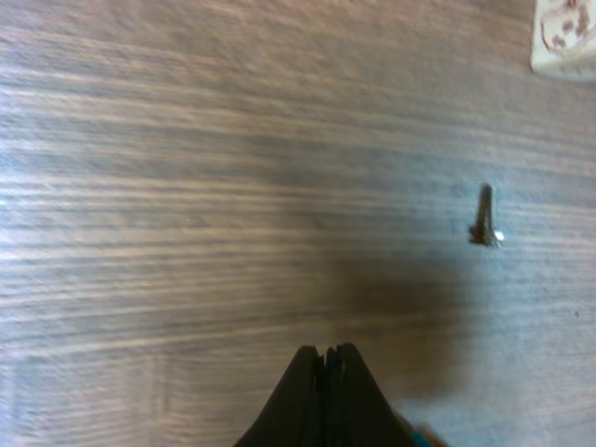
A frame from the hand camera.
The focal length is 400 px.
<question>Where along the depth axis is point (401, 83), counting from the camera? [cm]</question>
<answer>13.0cm</answer>
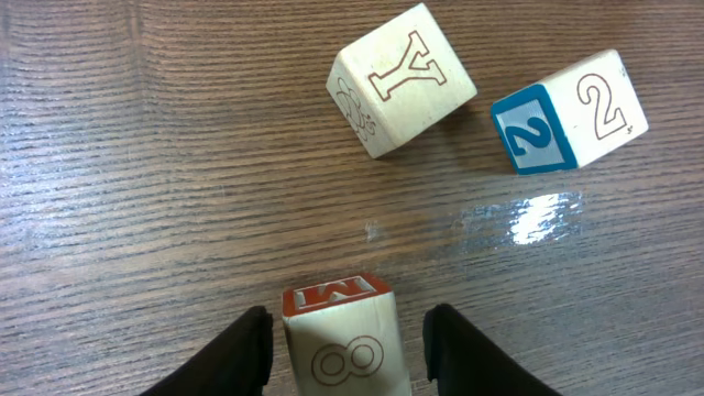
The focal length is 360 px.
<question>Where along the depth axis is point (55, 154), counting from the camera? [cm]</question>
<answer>10.6cm</answer>
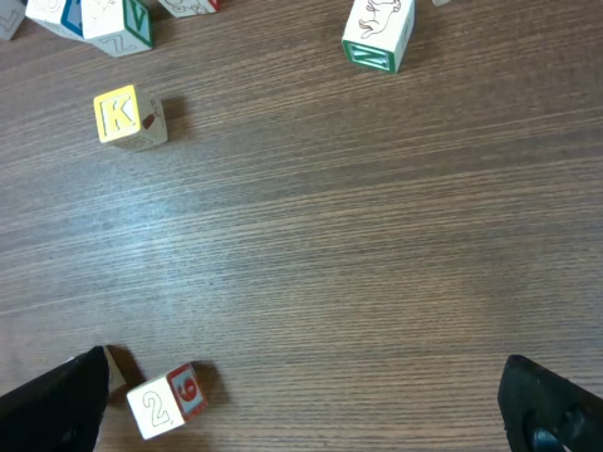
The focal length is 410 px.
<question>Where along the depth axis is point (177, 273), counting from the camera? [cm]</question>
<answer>26.7cm</answer>
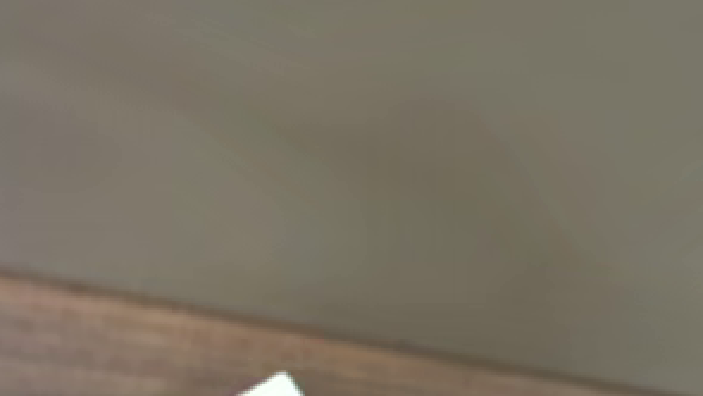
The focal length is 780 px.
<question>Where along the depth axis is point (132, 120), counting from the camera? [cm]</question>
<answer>26.4cm</answer>
